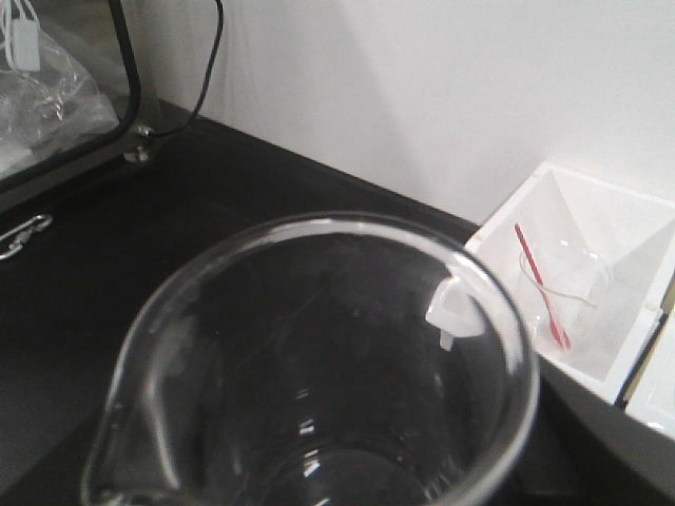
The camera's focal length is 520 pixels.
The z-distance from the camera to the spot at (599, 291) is 48.8 cm.
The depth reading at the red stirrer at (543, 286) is 47.2 cm.
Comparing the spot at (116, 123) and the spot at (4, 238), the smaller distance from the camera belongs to the spot at (4, 238).
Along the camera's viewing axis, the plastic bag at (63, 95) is 75.1 cm out.
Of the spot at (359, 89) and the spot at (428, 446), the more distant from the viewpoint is the spot at (359, 89).
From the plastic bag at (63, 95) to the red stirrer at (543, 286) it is 68.7 cm.
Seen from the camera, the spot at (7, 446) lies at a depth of 43.6 cm.
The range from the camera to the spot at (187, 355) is 9.9 cm.
